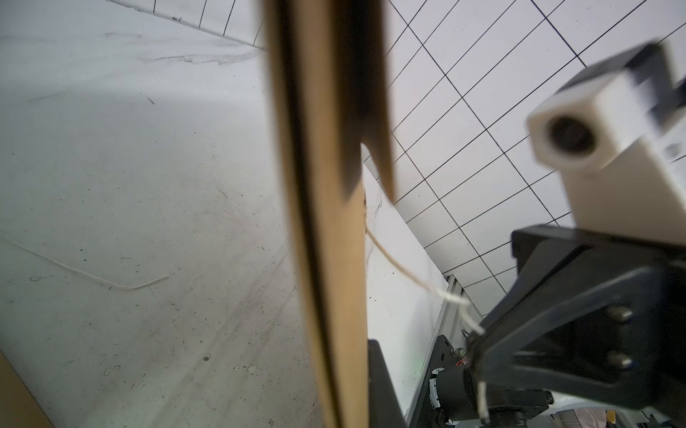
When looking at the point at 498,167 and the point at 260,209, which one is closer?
the point at 260,209

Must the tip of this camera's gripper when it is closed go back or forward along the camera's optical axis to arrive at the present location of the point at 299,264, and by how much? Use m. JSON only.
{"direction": "back", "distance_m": 0.021}

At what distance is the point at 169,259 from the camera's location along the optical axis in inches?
9.29

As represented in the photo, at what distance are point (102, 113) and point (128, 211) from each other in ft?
0.393

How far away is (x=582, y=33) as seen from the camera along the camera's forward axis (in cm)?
39.7

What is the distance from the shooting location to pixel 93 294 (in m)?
0.191

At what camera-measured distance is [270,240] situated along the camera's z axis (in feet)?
1.063

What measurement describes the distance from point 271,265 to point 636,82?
12.73 inches

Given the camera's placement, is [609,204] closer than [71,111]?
Yes

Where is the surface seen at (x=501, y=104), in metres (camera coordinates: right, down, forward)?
(0.291, -0.207, 0.480)

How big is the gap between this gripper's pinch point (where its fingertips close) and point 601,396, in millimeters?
105

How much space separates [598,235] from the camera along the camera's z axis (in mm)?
127

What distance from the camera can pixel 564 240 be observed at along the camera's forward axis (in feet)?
0.424

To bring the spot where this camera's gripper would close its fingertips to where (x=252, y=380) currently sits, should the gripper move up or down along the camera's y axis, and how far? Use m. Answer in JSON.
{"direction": "down", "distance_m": 0.099}

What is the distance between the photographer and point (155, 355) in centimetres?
19.6

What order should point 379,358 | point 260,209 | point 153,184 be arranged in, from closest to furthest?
point 379,358
point 153,184
point 260,209

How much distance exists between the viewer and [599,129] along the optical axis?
10.5cm

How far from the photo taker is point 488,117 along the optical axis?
19.56 inches

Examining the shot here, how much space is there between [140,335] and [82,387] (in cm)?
3.8

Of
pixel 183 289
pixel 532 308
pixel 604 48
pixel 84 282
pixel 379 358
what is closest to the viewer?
pixel 379 358

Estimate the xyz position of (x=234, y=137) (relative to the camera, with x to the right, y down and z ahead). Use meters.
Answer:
(-0.188, -0.113, 0.374)

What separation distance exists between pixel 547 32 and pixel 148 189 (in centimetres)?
63.9

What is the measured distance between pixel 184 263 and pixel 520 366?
0.921 feet

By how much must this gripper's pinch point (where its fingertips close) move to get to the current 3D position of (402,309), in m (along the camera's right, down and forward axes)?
(0.086, 0.110, 0.344)

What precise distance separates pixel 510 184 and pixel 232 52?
0.626 metres

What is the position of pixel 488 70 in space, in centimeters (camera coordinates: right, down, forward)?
(26.3, -26.9, 47.5)

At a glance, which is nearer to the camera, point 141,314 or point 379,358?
point 379,358
